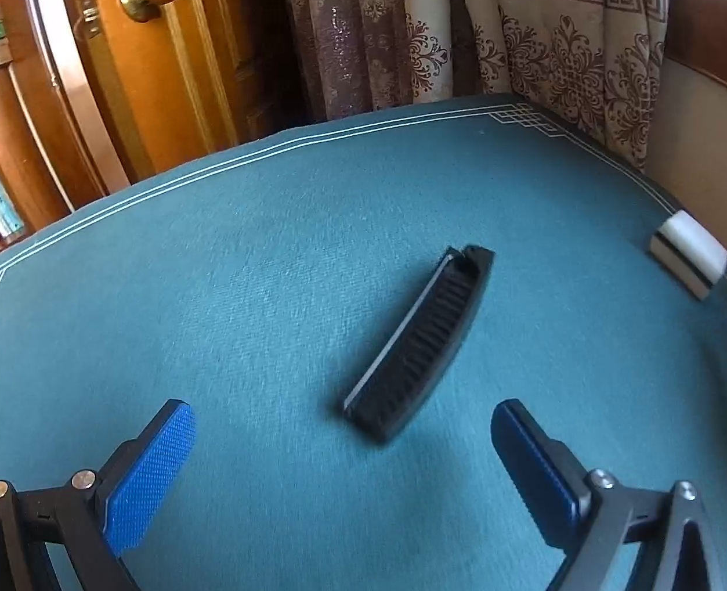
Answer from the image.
**Which of the spot at pixel (517, 582) or the wooden door near (146, 49) is the shorter distance from the camera? Answer in a sentence.**
The spot at pixel (517, 582) is nearer.

**Looking at this photo, what's the depth of the spot at pixel (491, 380)? Tell me briefly.**
Looks like 146 mm.

**How far is the spot at pixel (332, 510) located from the black comb near (421, 337)? Tell me briefly.**
Best guess: 77 mm.

**quick q: the black comb near (421, 337) under 300 mm from the cam? Answer yes or no.**
yes

**depth from camera for the teal tablecloth near (232, 264)
Answer in a sentence.**
The depth is 208 mm.

**How far away from the viewer does the spot at pixel (332, 510) sit? Answer in a sentence.**
I'd say 116 mm.

